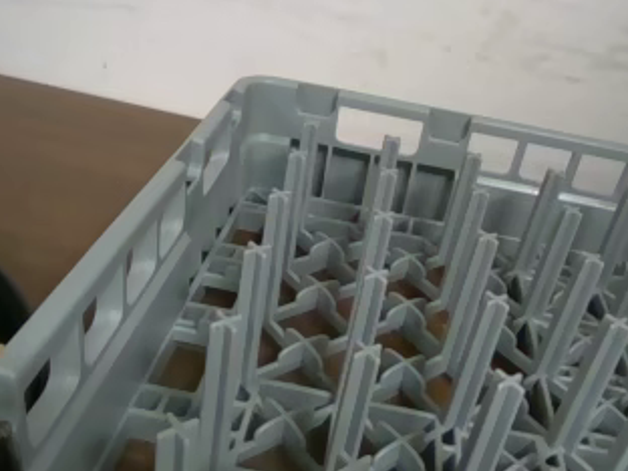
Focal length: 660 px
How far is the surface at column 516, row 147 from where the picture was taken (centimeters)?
50.0 cm
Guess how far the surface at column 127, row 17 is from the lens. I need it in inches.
24.2 in
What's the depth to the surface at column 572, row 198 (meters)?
0.457 m
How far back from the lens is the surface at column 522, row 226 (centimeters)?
47.7 cm
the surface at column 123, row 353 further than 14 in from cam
no
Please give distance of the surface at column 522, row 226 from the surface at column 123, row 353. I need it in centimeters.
31.2 cm
